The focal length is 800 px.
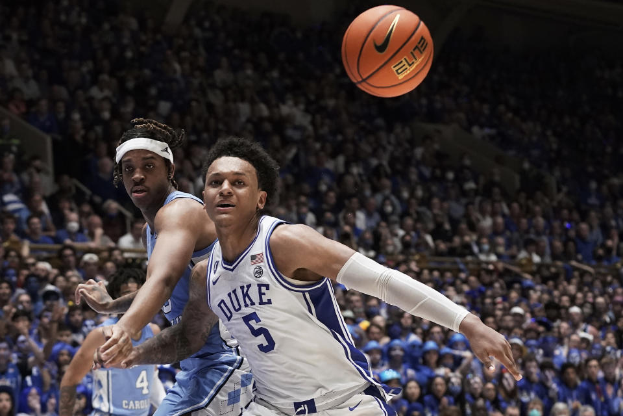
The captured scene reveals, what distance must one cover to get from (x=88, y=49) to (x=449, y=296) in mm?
6186

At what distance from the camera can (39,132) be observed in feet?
33.9

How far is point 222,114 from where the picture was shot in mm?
12195

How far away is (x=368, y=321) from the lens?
8.79 m

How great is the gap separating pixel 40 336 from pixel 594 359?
637 cm

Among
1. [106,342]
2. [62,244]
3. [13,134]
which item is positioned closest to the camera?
[106,342]

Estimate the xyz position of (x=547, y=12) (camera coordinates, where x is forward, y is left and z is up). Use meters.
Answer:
(17.81, -5.23, 4.32)

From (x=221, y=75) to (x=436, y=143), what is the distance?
447 centimetres

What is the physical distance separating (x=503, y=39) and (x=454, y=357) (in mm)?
12716

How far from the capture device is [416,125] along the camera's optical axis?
52.2 ft

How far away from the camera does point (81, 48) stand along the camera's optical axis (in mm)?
11500

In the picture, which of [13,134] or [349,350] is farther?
[13,134]

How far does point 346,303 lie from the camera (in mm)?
9055

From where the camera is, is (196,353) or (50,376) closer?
(196,353)

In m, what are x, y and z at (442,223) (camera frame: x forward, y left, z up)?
(12.31, -2.01, -0.24)

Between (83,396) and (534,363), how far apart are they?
5224 millimetres

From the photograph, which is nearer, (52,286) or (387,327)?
(52,286)

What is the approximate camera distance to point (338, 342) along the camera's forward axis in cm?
306

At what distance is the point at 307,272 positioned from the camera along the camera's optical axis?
2.98 metres

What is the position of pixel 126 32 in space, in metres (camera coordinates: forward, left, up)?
(12.27, 2.83, 2.68)

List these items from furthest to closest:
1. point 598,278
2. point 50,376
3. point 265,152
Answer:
point 598,278 → point 50,376 → point 265,152

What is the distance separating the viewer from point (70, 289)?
7512mm

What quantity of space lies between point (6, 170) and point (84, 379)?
337 centimetres
